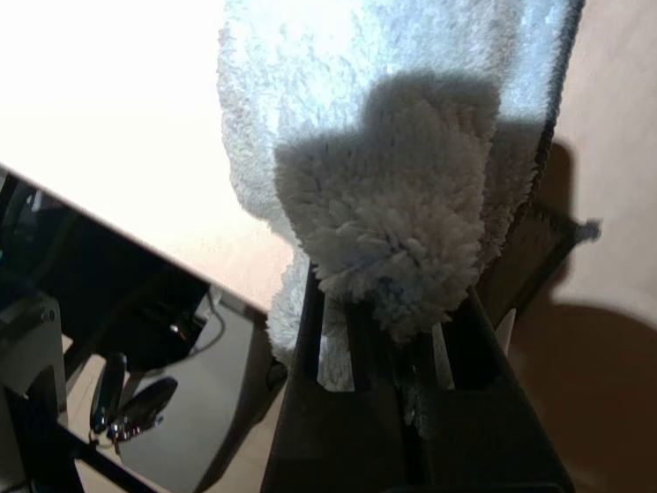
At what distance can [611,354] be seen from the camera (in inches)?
7.86

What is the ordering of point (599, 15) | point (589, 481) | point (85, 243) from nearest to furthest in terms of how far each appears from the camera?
point (599, 15) < point (589, 481) < point (85, 243)

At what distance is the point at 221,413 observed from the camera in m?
0.928

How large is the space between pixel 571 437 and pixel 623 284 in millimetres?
61

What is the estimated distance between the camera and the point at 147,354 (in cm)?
90.8

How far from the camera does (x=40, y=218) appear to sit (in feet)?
2.814

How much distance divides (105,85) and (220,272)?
0.244ft

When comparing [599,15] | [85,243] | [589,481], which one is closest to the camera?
[599,15]

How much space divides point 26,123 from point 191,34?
66mm

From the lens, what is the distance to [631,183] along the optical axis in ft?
0.605

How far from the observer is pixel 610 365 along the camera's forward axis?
0.659 ft

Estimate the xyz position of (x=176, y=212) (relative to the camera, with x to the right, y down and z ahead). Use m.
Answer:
(-0.053, -0.012, 0.200)

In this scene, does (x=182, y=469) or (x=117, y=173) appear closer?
(x=117, y=173)

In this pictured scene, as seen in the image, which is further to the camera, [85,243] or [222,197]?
[85,243]

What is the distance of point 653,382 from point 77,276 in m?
0.838

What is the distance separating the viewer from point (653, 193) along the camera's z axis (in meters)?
0.184

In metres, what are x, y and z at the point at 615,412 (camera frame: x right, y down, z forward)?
(0.104, 0.060, 0.205)

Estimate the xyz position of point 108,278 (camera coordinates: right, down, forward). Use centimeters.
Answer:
(-33.6, 4.8, 86.8)

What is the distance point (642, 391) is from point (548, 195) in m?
0.080

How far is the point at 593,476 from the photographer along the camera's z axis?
0.697 feet

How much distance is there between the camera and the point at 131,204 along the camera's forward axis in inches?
7.91

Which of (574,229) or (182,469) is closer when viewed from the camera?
(574,229)

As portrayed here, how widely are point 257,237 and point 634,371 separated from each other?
0.467 ft
